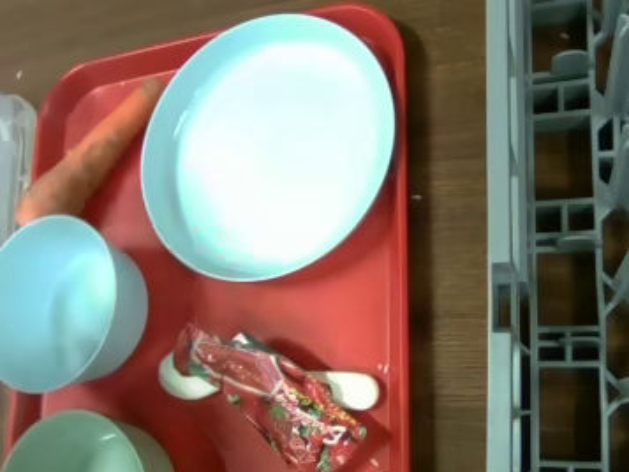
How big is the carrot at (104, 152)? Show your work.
Real size ~ 12.1 cm
Edges: (32, 221), (154, 105)
Size in the image = sqrt((154 - 32)**2 + (221 - 105)**2) = 168 px
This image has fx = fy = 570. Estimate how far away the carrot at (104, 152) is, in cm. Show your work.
Distance = focal length * real size / size in the image = 570 * 12.1 / 168 = 41.1 cm
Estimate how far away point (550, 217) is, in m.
0.33
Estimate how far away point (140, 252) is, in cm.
41.4
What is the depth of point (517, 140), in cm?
26.2
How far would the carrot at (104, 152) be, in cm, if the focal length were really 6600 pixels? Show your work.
Distance = focal length * real size / size in the image = 6600 * 12.1 / 168 = 475.4 cm
